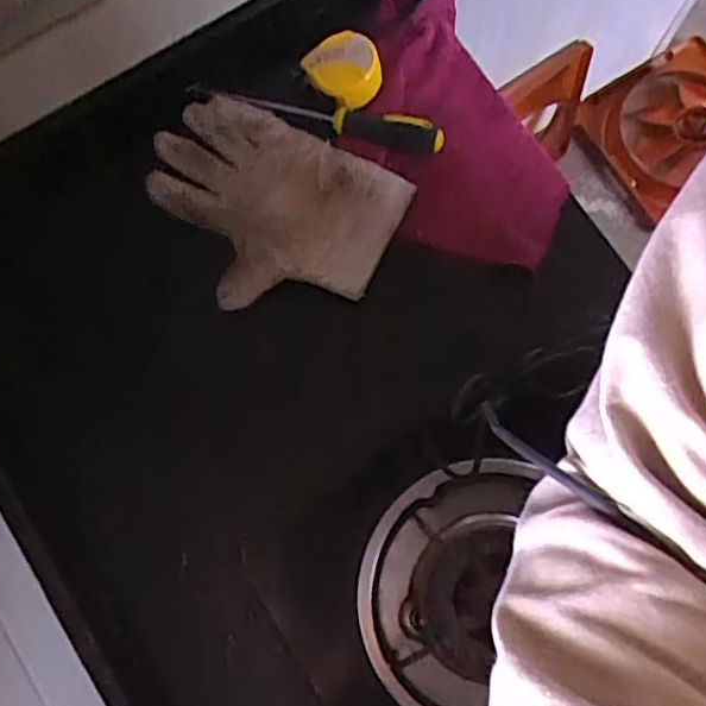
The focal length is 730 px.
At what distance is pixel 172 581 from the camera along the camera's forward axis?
62.5 cm

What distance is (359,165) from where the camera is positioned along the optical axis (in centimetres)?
68.8

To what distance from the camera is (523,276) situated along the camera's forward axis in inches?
26.86

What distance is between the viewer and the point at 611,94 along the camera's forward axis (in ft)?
4.948

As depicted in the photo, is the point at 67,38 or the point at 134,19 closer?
the point at 67,38

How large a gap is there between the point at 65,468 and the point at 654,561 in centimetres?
64.1

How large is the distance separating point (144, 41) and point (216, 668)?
2.126 ft

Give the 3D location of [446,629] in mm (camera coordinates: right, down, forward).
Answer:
(74, 219, 574)

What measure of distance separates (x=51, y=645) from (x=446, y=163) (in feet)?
1.770

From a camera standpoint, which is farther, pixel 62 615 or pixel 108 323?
pixel 108 323

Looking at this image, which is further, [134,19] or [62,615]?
[134,19]

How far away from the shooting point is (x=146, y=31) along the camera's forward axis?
2.585ft

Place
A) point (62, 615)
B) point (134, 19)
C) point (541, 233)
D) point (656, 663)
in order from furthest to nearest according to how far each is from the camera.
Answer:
point (134, 19), point (541, 233), point (62, 615), point (656, 663)

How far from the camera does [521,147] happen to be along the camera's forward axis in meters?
0.710

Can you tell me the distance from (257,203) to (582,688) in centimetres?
53.9

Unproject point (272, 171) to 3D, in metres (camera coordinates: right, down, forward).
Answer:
(-0.076, -0.171, 0.690)

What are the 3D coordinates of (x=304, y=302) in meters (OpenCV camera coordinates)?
(-0.045, -0.047, 0.682)

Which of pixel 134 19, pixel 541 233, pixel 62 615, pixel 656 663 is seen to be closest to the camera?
pixel 656 663

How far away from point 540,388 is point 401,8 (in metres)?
0.412

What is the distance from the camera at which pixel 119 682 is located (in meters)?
0.579

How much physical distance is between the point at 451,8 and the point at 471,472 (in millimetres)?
489

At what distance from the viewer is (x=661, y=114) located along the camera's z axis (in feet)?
5.139

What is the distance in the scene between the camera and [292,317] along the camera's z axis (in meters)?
0.693
